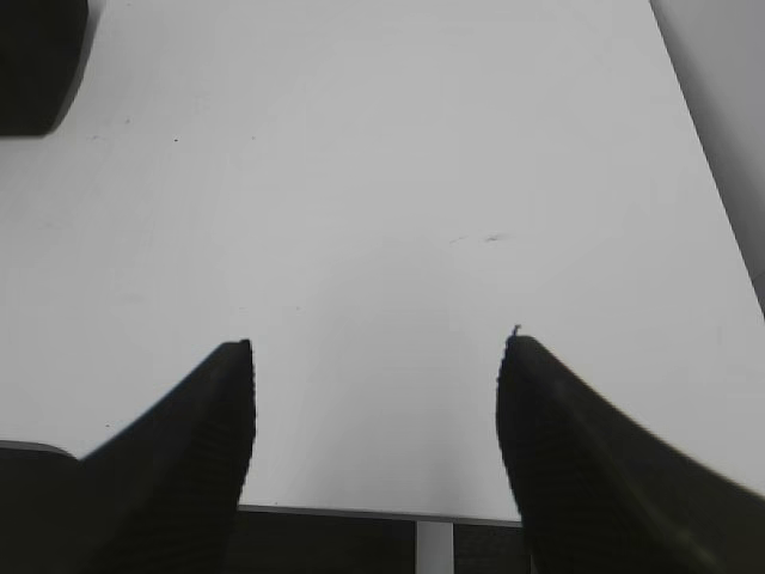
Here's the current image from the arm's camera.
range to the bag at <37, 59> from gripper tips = 15.3 inches
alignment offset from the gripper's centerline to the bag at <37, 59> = left: 8.7 inches, up: 1.4 inches
